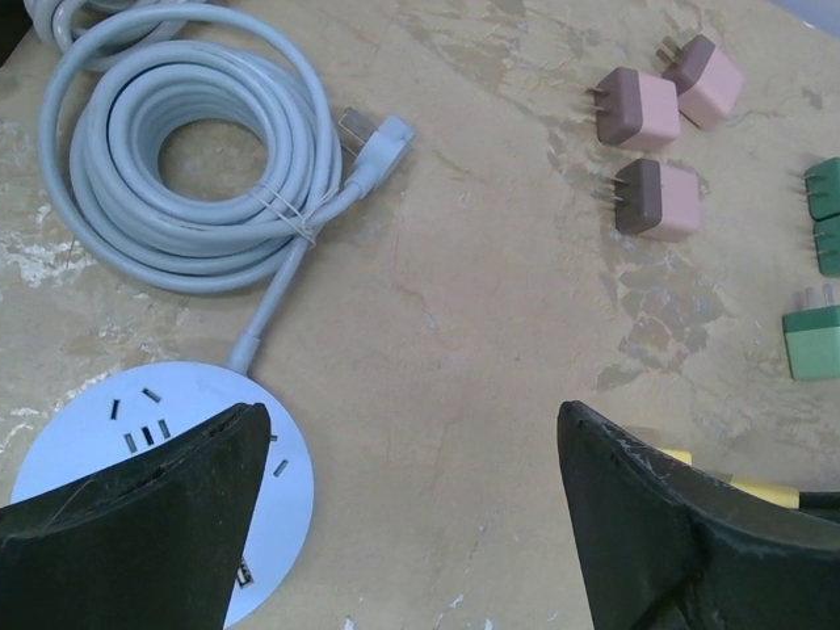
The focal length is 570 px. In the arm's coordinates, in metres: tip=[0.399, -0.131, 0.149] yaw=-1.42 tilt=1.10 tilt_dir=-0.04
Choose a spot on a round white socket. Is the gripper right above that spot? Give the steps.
Round white socket: pixel (87, 435)
Spot straight below the gripper: (328, 433)
Gap right in the picture ≈ -0.094 m
Gap up in the picture ≈ -0.003 m
Picture right, in the arm's axes = (cos(yaw), sin(yaw)) = (cos(-1.42), sin(-1.42)) = (0.150, -0.989)
Picture up, in the arm's axes = (-sin(yaw), cos(yaw)) = (0.989, 0.150)
Move = gap right × picture right + gap up × picture up = -0.094 × (0.150, -0.989) + (-0.003) × (0.989, 0.150) = (-0.017, 0.093) m
New position = tip + move = (0.399, -0.131) + (-0.017, 0.093) = (0.382, -0.038) m
Distance to move = √((-0.017)² + 0.093²) = 0.095 m
Lined up (within 0.02 m)? 0.095 ≥ 0.02, so no
